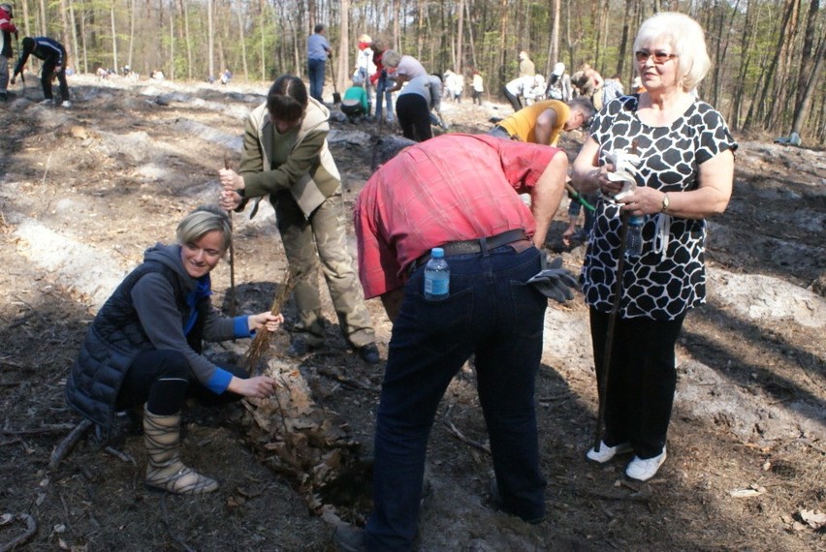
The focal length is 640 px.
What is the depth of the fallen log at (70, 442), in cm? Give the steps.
Edges: (87, 419), (48, 468)
Real size ≈ 30.5 cm
Apparent size = √((87 - 48)² + (468 - 419)²) = 63 px
Depth = focal length × real size / apparent size = 640 × 30.5 / 63 = 309.8 cm
